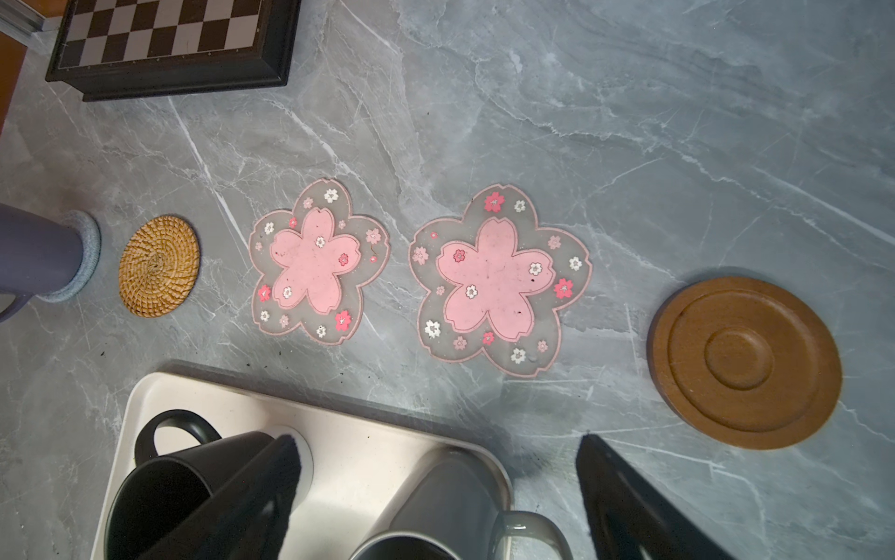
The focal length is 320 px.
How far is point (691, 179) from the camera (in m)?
0.252
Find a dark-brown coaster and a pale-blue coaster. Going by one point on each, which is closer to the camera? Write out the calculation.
Dark-brown coaster: pixel (746, 360), depth ≈ 22.0 cm
Pale-blue coaster: pixel (87, 252), depth ≈ 37.1 cm
Compare the depths: 22.0 < 37.1
Closer: dark-brown coaster
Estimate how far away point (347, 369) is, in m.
0.288
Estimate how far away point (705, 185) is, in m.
0.249
